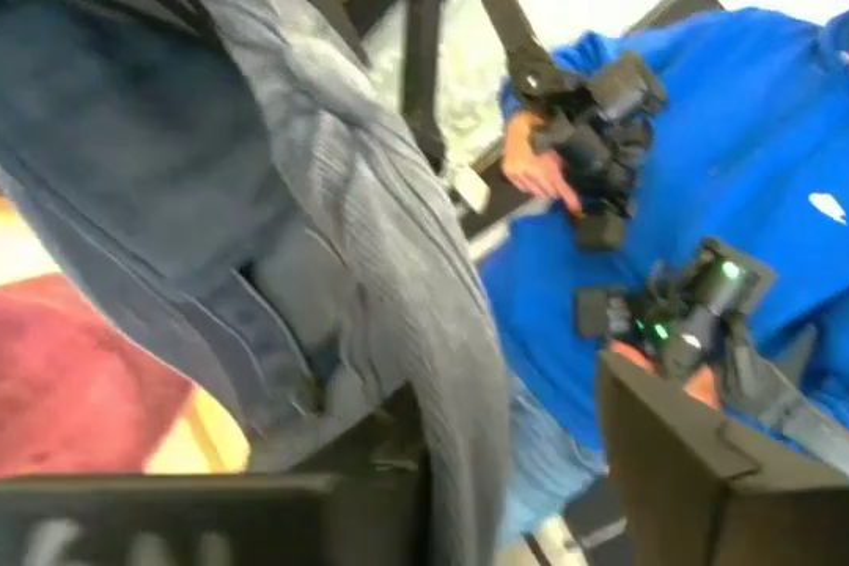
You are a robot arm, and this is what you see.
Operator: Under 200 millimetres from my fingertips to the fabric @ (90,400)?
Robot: no
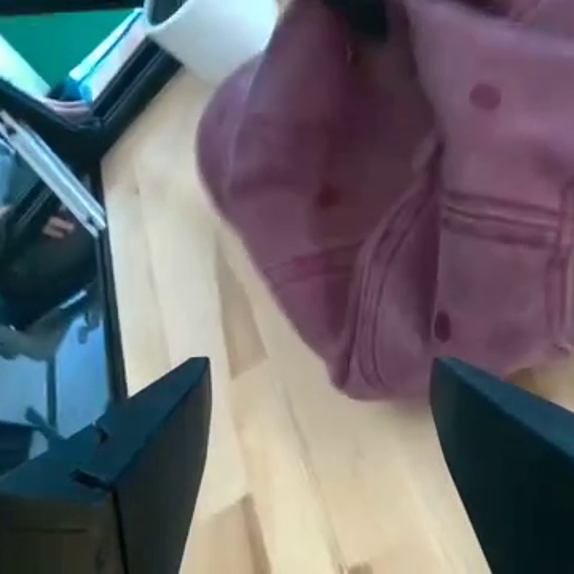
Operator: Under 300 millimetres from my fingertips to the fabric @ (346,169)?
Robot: yes
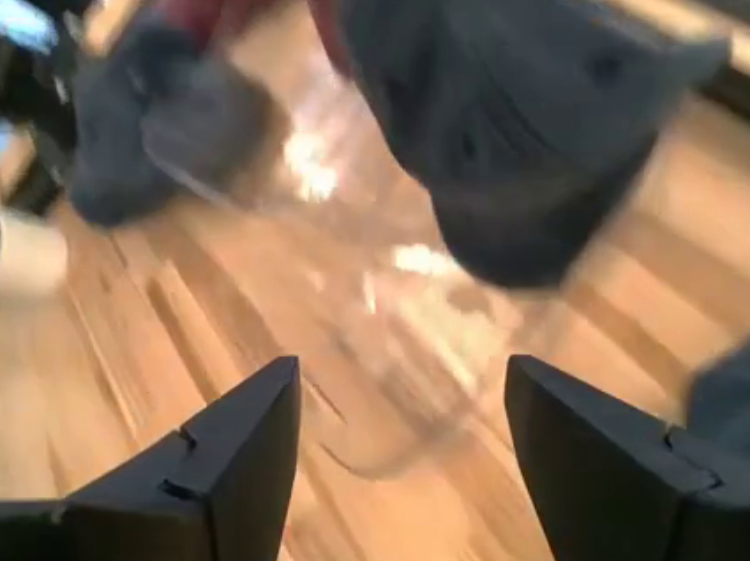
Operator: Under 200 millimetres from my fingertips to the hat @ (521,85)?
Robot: yes
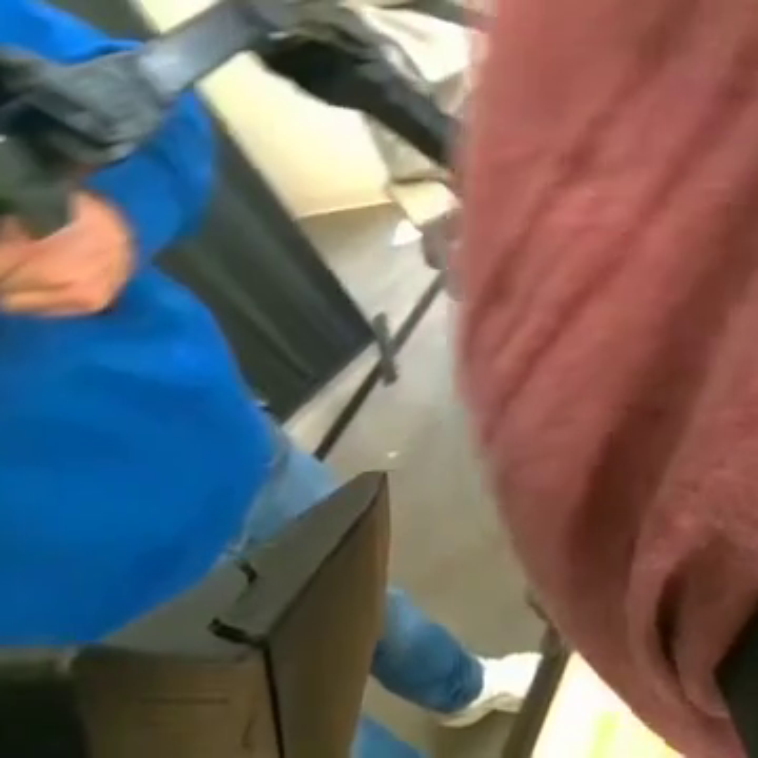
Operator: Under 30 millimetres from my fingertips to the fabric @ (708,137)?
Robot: no
